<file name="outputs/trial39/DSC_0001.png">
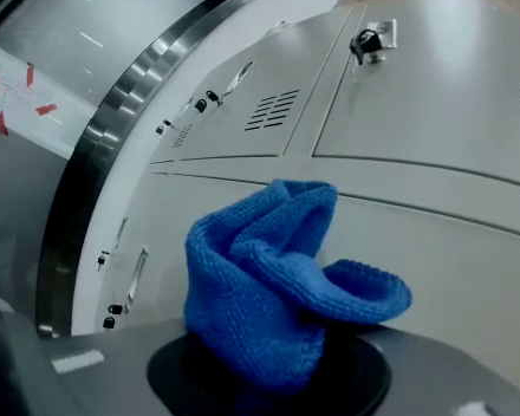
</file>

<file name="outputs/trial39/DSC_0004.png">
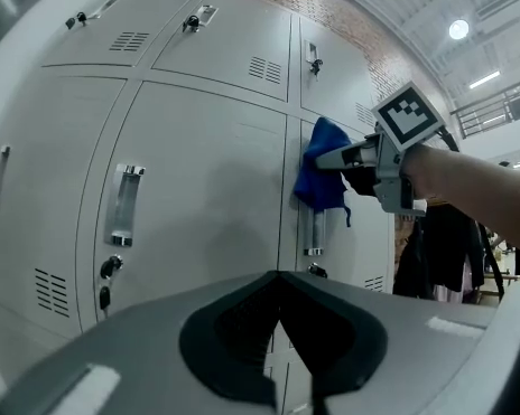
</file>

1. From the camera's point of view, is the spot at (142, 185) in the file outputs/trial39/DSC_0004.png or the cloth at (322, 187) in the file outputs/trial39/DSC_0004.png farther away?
the cloth at (322, 187) in the file outputs/trial39/DSC_0004.png
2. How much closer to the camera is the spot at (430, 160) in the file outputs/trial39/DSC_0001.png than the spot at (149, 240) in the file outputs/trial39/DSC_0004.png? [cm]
12.2 centimetres
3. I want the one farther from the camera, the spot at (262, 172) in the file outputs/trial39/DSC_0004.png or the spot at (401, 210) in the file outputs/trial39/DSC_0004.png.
the spot at (262, 172) in the file outputs/trial39/DSC_0004.png
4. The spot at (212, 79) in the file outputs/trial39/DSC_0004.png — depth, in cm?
25.0 centimetres
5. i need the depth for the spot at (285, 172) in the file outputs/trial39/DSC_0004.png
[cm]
27.3 centimetres
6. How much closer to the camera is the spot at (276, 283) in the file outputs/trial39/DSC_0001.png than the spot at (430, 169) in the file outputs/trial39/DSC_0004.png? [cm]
7.9 centimetres
